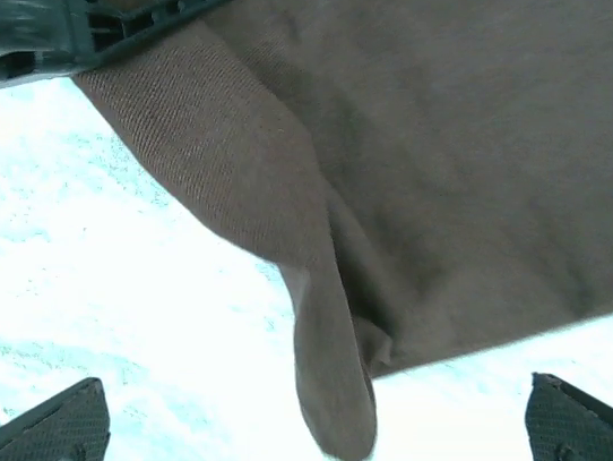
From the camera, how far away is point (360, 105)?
0.190m

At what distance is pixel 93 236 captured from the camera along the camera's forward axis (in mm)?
208

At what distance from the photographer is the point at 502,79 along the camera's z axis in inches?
7.21

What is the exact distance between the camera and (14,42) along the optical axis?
0.088m

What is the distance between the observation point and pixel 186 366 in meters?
0.207

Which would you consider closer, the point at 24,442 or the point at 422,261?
the point at 24,442

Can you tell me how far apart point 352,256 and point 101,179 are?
121mm

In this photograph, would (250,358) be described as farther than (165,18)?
Yes

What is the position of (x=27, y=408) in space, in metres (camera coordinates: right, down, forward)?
(-0.138, 0.088, 0.218)

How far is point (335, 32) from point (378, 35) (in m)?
0.018

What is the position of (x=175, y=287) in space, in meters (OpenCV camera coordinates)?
(-0.060, 0.026, 0.205)

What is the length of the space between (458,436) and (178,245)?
0.152m

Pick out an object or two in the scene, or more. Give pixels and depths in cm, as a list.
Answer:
- pants (451, 135): 18.7 cm

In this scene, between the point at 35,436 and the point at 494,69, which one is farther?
the point at 494,69

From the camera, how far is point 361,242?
0.193 meters

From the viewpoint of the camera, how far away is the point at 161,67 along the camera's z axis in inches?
5.27

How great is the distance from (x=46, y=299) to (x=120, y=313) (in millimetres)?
38

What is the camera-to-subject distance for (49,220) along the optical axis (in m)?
0.210
